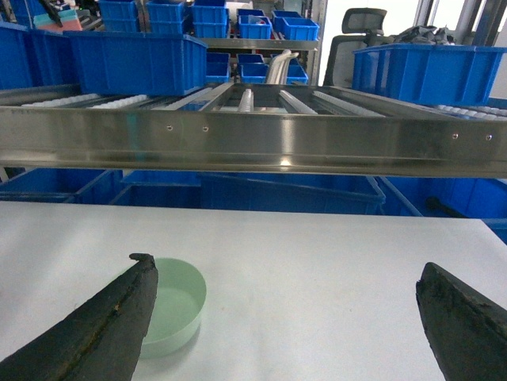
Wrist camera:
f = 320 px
Which side of the fingers is the bowl near [175, 302] on, and how far over? -> 4.6 inches left, more or less.
tcp to the bowl near [175, 302] along the approach axis, how far -> Approximately 8.0 inches.
Report the bowl near [175, 302]'s offset above or below the gripper's aim line in the gripper's own frame. -> Around 9.8 inches down, I think.
